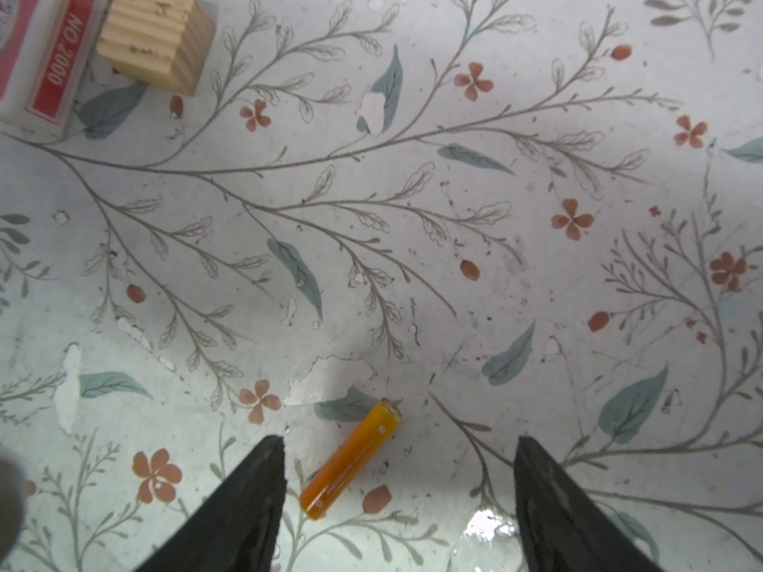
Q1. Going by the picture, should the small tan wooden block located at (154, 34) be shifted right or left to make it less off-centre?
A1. right

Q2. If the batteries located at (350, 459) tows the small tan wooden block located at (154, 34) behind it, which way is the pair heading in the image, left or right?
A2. right

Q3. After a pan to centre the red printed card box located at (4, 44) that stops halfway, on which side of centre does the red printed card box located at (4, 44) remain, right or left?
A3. left

